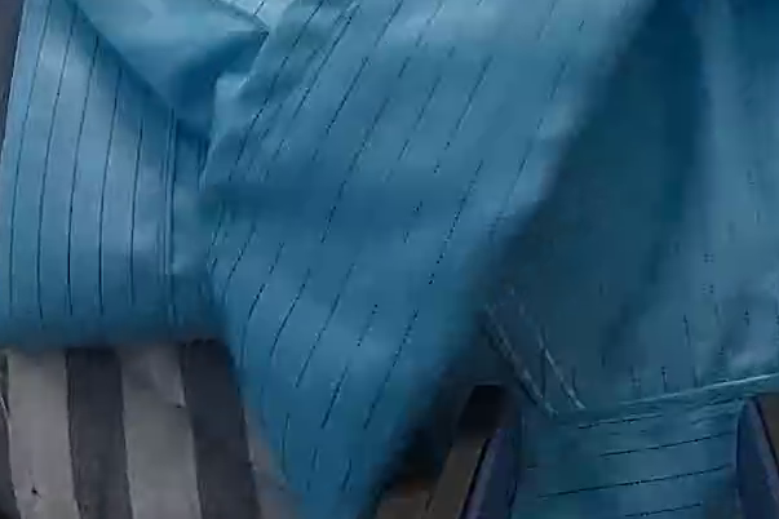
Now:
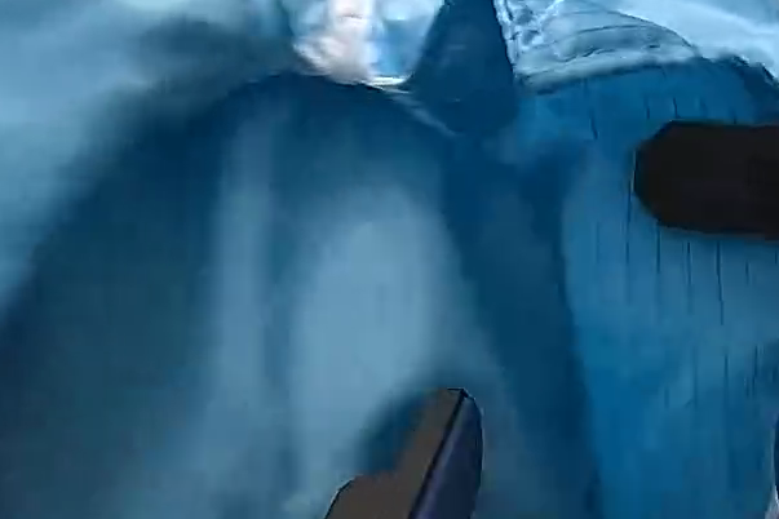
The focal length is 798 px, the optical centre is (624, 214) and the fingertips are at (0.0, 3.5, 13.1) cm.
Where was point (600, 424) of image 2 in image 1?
out of view
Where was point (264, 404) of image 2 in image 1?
[757, 228]
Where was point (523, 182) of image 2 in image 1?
out of view
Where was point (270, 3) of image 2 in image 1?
out of view
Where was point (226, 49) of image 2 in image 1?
out of view
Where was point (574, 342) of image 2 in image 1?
out of view
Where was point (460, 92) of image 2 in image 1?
out of view
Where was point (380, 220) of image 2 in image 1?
out of view
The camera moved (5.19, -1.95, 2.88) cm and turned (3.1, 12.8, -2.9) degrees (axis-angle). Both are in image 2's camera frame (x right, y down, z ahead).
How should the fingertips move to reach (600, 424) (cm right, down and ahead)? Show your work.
Same point in image 1: out of view, so can't triangulate
Depth by eye: about 14.3 cm
Right of the camera: about -0.5 cm
Down from the camera: about 3.9 cm
Offset = (right, down, depth) - fingertips = (-0.5, 3.9, 14.3) - (0.0, 3.5, 13.1) = (-0.5, 0.4, 1.2) cm
Is that point where the fingertips would close? maybe
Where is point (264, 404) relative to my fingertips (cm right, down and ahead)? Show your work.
Same point in image 1: (757, 228)
Lens distortion: too large to triangulate
Depth by eye: about 11.3 cm
Right of the camera: about -5.6 cm
Down from the camera: about 3.0 cm
Offset = (right, down, depth) - fingertips = (-5.6, 3.0, 11.3) - (0.0, 3.5, 13.1) = (-5.6, -0.5, -1.8) cm
Is that point where the fingertips would close? no
